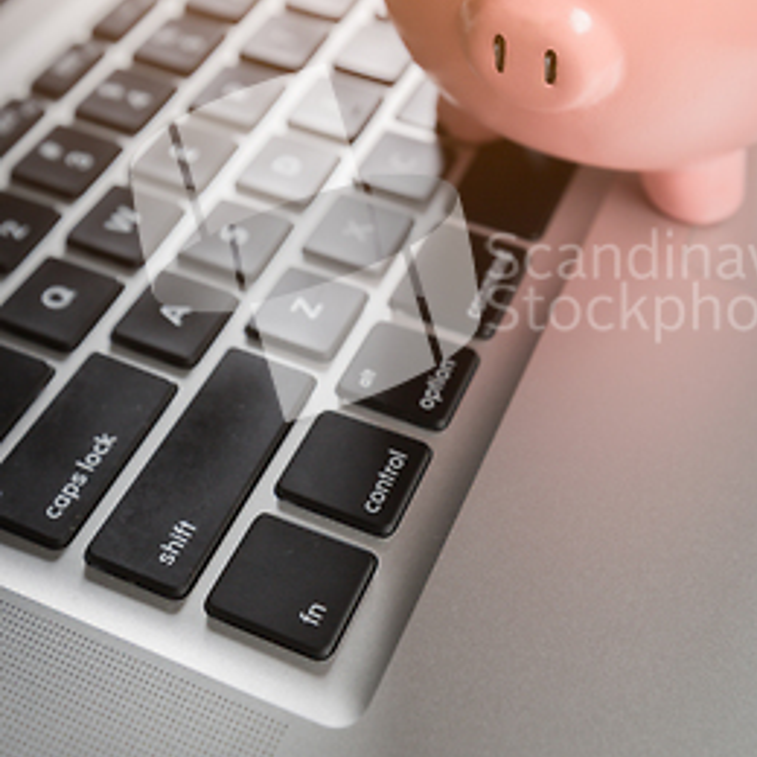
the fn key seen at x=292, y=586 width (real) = 1.7 cm
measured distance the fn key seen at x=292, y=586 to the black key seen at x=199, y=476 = 2.3 cm
